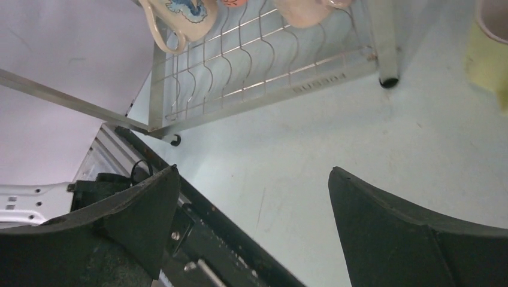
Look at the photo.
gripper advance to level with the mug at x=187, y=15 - 13.8 inches
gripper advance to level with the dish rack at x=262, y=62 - 10.1 inches
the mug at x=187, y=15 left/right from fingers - Left: 4.3 inches
